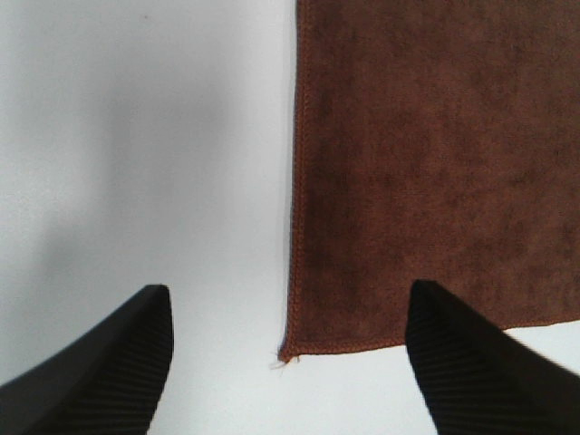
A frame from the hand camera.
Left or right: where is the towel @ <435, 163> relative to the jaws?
The towel @ <435, 163>? right.
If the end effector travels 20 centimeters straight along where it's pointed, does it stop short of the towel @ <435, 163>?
no
